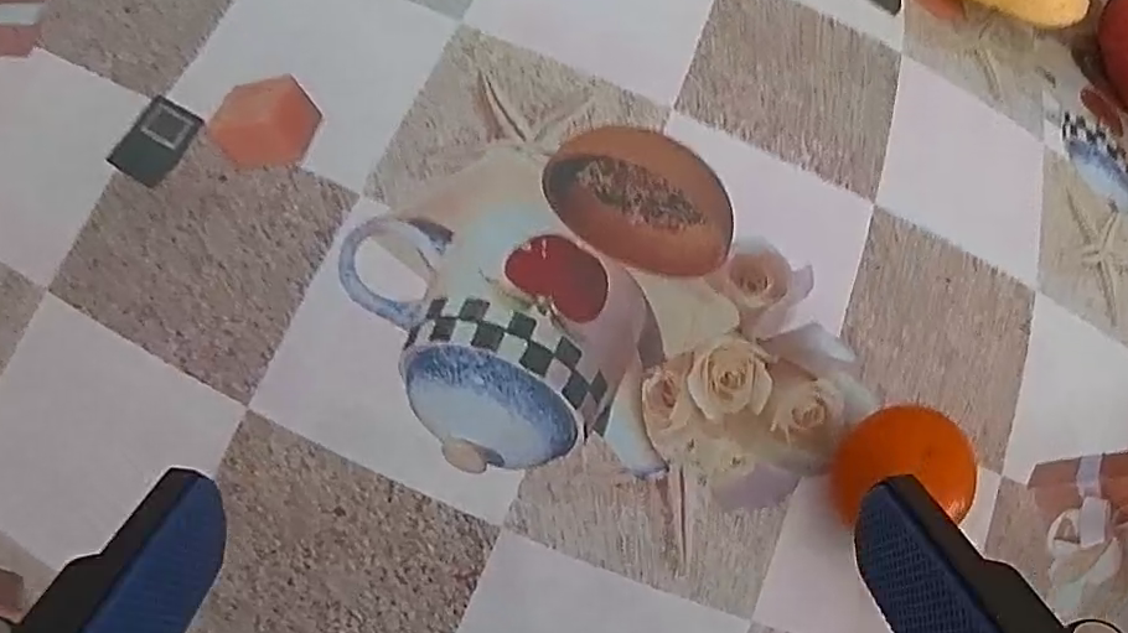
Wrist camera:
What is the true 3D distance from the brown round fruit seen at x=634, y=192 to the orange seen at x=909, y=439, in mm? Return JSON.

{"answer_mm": 95}

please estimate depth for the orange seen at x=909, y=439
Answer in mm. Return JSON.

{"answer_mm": 157}

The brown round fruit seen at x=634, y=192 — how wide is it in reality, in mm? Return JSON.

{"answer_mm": 52}

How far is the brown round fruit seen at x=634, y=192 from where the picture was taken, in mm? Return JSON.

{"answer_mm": 201}

